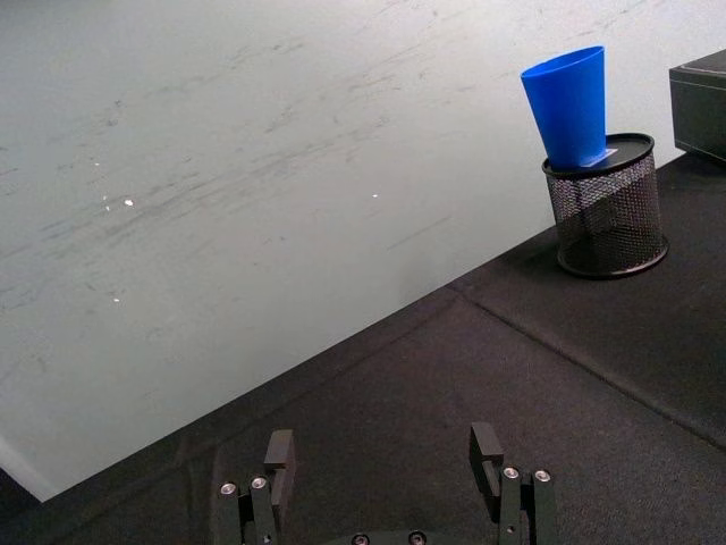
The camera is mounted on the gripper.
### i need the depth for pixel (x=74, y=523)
I'd estimate 36.1 cm.

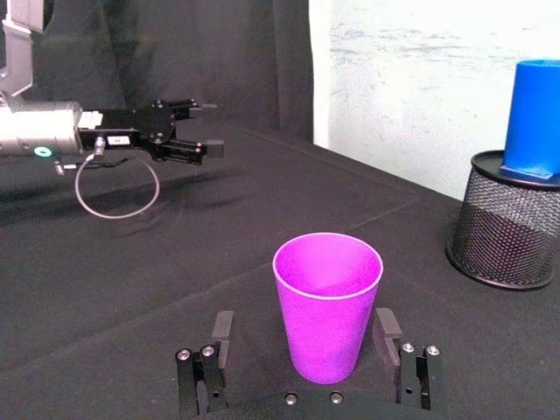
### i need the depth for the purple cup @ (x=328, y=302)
I'd estimate 17.4 cm.

